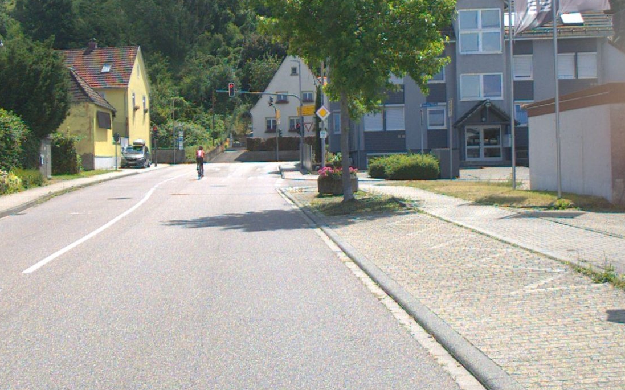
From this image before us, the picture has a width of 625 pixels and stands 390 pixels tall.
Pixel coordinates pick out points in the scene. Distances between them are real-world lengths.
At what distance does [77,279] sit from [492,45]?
47.3m

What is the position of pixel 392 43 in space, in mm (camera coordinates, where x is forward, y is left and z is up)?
(22293, -1934, 3502)

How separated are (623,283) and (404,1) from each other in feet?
41.6

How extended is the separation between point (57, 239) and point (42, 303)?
7.15 meters

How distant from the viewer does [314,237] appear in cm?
1598

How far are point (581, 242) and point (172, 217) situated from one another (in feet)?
32.6

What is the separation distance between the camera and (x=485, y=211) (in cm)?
1859

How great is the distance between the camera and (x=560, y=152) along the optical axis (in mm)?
23475

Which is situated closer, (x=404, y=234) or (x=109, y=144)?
(x=404, y=234)

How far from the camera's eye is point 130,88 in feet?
244

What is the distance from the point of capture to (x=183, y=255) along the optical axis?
517 inches

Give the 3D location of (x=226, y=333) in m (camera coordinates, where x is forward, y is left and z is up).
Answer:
(7.69, 0.72, -1.10)

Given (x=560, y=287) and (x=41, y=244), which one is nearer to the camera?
(x=560, y=287)

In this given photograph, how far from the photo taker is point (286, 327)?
26.3 ft

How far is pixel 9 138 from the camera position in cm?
3440

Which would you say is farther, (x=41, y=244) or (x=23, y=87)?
(x=23, y=87)

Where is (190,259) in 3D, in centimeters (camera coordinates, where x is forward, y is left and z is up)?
(1269, 170, -85)

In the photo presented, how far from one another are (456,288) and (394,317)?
1513 millimetres

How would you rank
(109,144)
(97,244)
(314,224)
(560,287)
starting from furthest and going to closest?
1. (109,144)
2. (314,224)
3. (97,244)
4. (560,287)

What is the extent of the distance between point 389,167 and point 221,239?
90.9 feet

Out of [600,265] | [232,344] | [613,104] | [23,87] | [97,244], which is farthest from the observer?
[23,87]

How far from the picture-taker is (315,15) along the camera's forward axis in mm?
21323

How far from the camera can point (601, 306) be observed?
8.36 meters
